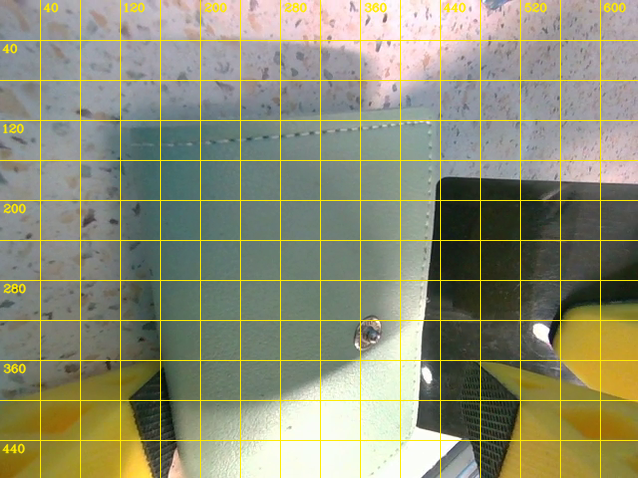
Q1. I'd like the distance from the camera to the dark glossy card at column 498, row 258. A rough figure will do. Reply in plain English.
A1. Somewhere near 103 mm.

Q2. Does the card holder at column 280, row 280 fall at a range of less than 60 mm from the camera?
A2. No

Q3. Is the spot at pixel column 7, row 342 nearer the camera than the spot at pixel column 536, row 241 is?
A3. Yes

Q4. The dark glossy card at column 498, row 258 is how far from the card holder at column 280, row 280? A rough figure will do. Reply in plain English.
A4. My estimate is 61 mm.

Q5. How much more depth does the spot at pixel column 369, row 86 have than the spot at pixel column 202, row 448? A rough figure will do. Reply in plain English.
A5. Just about 27 mm.

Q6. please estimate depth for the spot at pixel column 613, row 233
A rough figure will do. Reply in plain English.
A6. Somewhere near 95 mm.

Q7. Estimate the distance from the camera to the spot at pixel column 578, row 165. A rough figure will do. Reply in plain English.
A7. I'd say 226 mm.

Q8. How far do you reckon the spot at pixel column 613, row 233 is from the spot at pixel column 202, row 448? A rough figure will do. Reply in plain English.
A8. It's about 109 mm.

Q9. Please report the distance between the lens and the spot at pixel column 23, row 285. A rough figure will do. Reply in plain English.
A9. Looks like 70 mm.

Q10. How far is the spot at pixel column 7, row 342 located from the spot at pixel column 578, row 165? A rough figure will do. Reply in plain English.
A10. Best guess: 268 mm.

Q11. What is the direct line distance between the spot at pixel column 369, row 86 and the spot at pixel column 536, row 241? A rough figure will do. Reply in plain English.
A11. Roughly 61 mm.

